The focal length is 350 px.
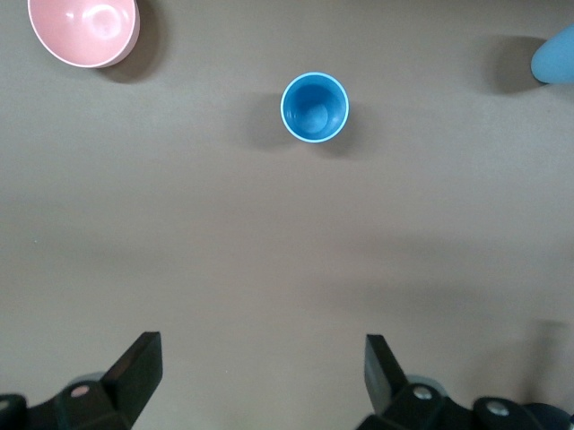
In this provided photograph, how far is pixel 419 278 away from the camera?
54.4cm

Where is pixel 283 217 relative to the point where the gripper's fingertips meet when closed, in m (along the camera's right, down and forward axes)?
(0.003, -0.058, 0.366)

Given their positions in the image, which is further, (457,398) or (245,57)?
(457,398)

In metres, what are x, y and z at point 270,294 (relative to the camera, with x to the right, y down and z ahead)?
(-0.030, 0.124, 0.554)

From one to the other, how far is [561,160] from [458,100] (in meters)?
0.180

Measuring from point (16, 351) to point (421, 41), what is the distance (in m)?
0.808

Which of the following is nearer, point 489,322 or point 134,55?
point 134,55

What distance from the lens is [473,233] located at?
52.8cm

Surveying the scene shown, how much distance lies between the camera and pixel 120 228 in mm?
539

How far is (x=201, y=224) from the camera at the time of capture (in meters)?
0.535

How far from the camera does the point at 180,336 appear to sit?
57.2cm

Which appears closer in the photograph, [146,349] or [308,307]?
[146,349]

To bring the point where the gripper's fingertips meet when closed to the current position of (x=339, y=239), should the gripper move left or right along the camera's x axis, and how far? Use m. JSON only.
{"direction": "right", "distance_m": 0.088}

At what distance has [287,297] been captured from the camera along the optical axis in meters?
0.555

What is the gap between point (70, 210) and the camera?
53.5 centimetres

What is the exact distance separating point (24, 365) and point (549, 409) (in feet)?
2.901

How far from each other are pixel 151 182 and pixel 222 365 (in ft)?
1.057

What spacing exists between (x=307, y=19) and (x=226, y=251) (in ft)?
1.169

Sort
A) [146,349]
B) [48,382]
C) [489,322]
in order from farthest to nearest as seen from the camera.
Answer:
[48,382], [489,322], [146,349]

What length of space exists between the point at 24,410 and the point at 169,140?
0.454m

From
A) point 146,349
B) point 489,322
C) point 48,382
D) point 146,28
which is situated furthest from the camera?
point 48,382

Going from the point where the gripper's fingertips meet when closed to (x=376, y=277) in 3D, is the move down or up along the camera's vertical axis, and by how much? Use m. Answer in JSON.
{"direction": "down", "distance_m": 0.036}

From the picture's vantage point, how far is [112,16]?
18.75 inches

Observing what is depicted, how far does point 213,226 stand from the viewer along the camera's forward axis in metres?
0.535

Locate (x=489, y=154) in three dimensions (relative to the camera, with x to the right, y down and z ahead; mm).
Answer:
(294, -91, 506)

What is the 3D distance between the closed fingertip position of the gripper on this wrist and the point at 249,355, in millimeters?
449

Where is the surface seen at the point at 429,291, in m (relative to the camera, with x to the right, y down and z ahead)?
(0.221, 0.119, 0.547)
